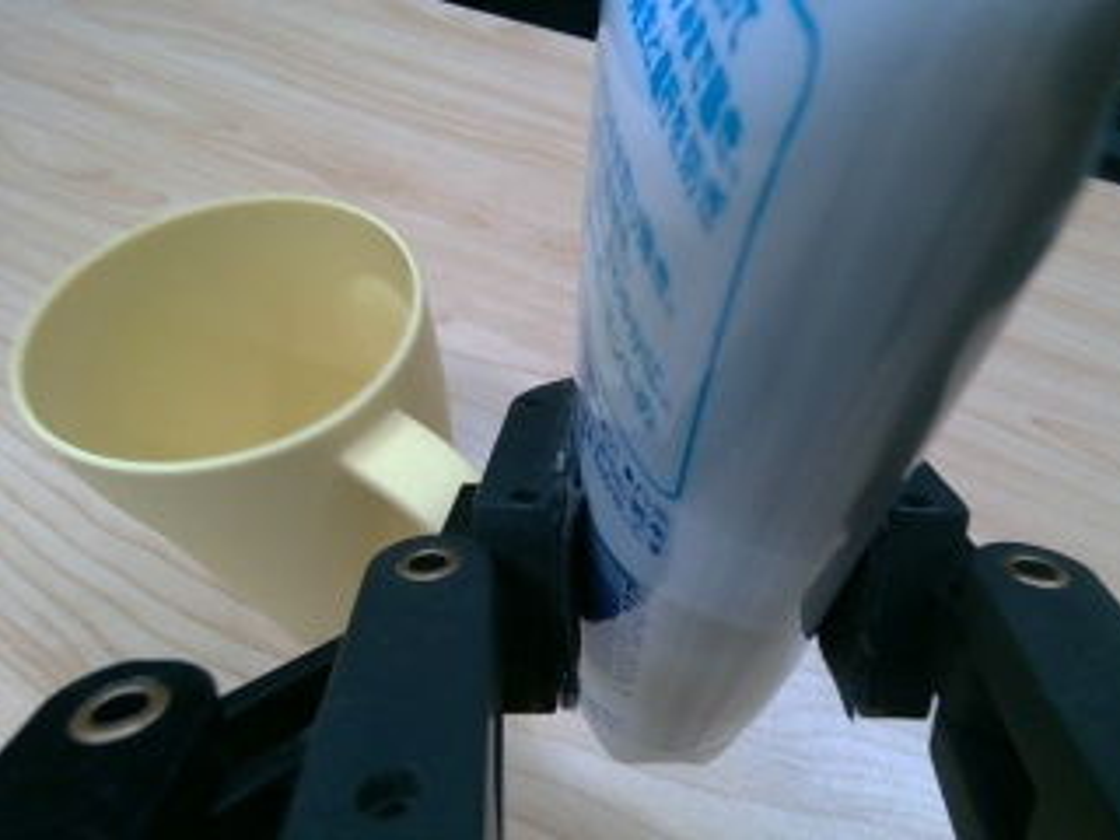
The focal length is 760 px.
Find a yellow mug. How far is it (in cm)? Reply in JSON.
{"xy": [232, 390], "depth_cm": 21.9}
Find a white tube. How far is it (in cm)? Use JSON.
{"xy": [841, 141], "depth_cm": 4.2}
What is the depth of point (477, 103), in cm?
41.1
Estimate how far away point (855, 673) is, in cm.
8.3
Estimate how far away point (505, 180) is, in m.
0.37
